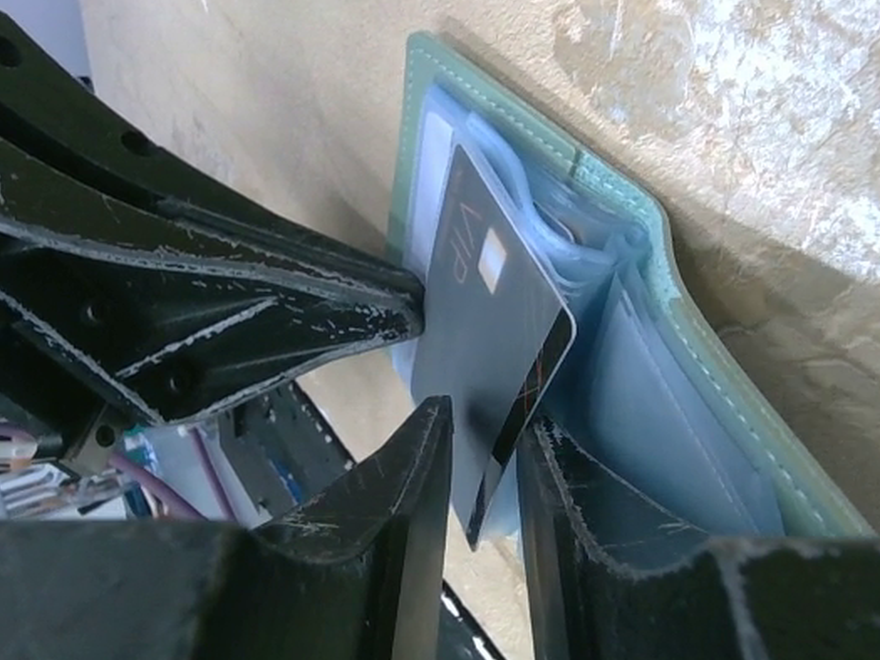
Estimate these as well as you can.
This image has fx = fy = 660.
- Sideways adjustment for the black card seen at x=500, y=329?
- right: 0.4 cm
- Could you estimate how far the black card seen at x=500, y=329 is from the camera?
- approximately 13.5 cm
